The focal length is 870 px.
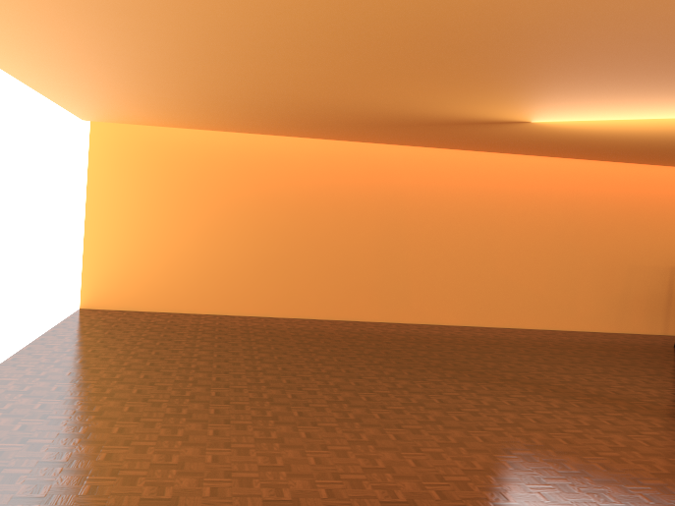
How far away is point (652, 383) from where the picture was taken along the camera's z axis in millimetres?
5995

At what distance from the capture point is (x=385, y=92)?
4795 mm

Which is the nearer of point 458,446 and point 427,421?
point 458,446

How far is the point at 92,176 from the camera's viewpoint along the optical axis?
817 centimetres

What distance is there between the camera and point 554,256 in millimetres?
8790

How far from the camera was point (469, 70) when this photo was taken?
12.8ft

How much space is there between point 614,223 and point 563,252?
62cm

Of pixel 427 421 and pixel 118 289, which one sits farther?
pixel 118 289

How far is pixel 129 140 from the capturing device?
26.9 ft

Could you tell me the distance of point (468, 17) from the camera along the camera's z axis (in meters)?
2.91

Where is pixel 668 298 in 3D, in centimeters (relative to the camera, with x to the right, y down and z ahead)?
(344, 47, 898)

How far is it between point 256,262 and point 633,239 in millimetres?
3855

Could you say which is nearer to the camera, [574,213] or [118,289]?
[118,289]

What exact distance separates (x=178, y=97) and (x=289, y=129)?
5.69ft

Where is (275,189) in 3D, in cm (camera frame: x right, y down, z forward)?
(-59, -62, 839)

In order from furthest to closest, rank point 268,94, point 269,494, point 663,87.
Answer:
point 268,94 > point 663,87 > point 269,494

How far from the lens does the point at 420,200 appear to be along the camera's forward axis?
28.2ft

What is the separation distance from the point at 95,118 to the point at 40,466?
15.2 ft

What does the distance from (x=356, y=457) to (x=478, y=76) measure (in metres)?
1.82

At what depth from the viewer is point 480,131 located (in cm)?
642

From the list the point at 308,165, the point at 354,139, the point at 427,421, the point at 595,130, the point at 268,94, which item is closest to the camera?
the point at 427,421

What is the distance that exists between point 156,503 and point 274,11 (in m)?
1.74

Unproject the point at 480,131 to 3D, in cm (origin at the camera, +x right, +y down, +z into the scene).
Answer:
(106, -90, 642)
